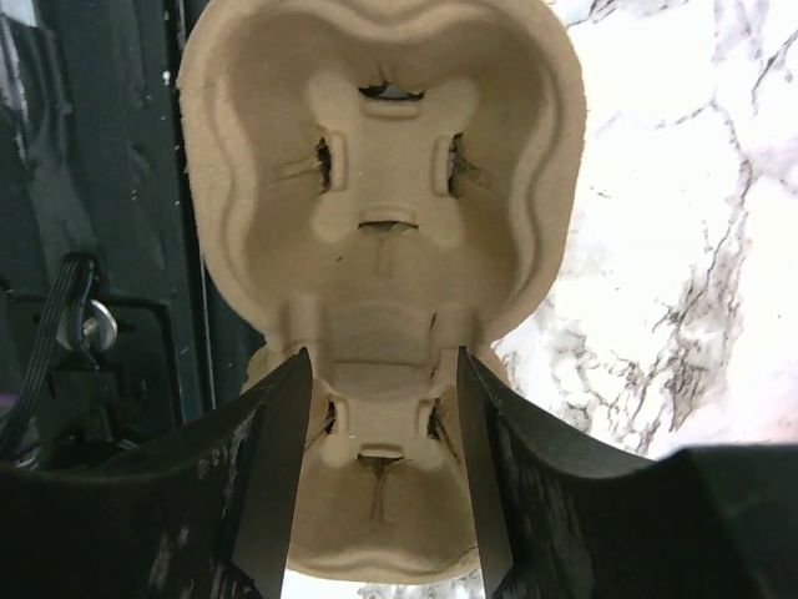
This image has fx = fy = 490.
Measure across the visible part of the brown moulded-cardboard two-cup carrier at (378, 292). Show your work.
True size ≈ 9.6 cm
Edge pixels: (221, 292), (546, 292)
Size in pixels = 546 - 221 = 325 px
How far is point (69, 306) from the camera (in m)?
0.219
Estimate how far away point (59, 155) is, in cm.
19.7
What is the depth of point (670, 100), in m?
0.189
